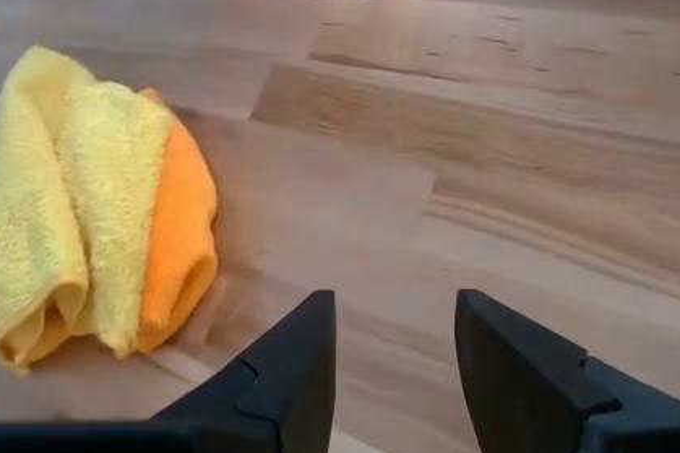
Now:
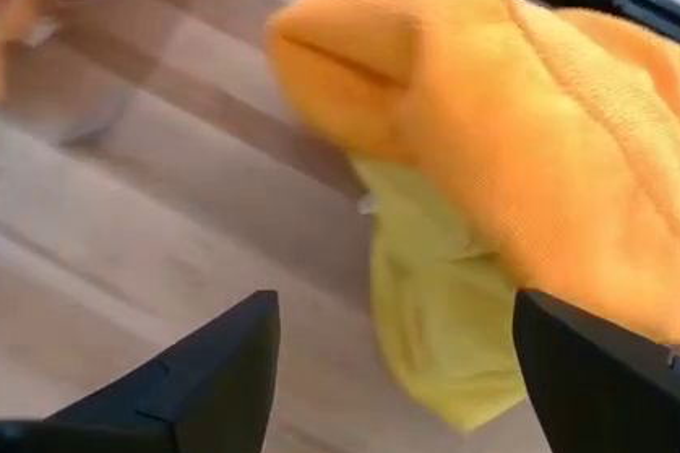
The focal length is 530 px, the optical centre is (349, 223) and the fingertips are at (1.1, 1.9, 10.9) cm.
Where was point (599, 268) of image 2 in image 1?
out of view
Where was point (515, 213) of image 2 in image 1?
out of view
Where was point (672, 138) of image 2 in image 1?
out of view
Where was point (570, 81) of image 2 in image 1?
out of view
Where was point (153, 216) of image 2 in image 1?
[457, 13]
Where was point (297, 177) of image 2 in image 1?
out of view
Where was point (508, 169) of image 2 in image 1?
out of view
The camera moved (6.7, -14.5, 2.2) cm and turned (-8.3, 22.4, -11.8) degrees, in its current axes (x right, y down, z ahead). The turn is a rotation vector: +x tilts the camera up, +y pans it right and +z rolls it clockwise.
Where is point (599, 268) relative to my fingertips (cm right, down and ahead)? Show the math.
Match in image 1: out of view, so can't triangulate
Depth ~ 18.5 cm
Right of the camera = (x - centre x) * depth / focal length = (599 - 349) * 18.5 / 530 = 8.7 cm
Down from the camera = (y - centre y) * depth / focal length = (268 - 223) * 18.5 / 530 = 1.6 cm
Offset = (right, down, depth) - fingertips = (8.7, 1.6, 18.5) - (1.1, 1.9, 10.9) = (7.6, -0.3, 7.6) cm
Between the fingers? no
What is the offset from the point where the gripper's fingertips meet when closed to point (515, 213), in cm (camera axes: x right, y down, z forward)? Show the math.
Match in image 1: out of view, so can't triangulate
Depth ~ 18.1 cm
Right of the camera = (x - centre x) * depth / focal length = (515 - 349) * 18.1 / 530 = 5.7 cm
Down from the camera = (y - centre y) * depth / focal length = (213 - 223) * 18.1 / 530 = -0.3 cm
Offset = (right, down, depth) - fingertips = (5.7, -0.3, 18.1) - (1.1, 1.9, 10.9) = (4.6, -2.2, 7.2) cm
Between the fingers? no
